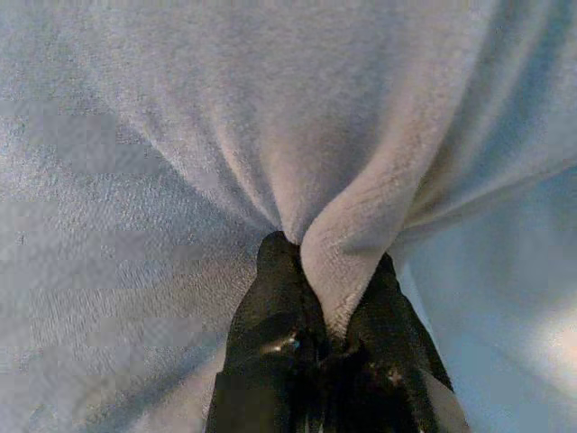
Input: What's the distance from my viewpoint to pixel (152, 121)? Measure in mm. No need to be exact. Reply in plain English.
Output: 80 mm.
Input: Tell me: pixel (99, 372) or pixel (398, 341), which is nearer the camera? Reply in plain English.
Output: Pretty sure it's pixel (398, 341).
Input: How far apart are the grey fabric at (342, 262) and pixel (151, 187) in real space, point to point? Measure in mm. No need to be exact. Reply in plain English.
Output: The distance is about 51 mm.
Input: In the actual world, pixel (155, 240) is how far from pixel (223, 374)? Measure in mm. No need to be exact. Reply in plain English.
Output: ~46 mm
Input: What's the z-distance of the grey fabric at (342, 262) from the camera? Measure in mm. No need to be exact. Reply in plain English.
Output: I'd estimate 66 mm.
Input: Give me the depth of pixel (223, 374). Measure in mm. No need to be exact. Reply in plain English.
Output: Pixel (223, 374) sits about 60 mm away.
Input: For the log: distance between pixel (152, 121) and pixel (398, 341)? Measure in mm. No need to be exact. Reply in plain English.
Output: approx 66 mm
